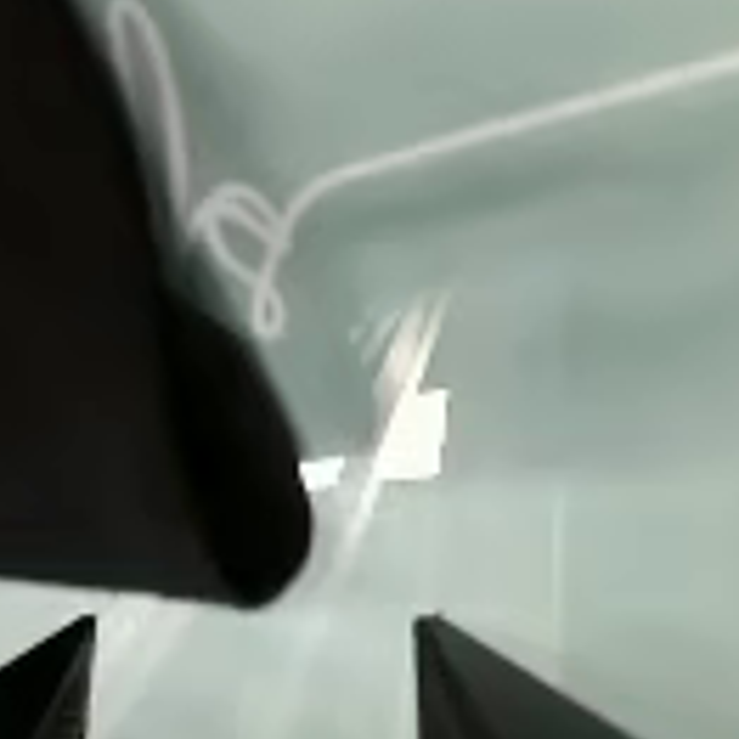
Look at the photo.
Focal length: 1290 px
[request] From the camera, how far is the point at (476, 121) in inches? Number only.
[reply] 6.4
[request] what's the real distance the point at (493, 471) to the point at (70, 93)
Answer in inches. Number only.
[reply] 3.3
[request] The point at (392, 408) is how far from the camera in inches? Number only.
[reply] 7.8
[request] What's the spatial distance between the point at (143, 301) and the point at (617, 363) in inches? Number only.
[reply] 2.9
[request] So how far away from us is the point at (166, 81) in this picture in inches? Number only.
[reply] 6.9
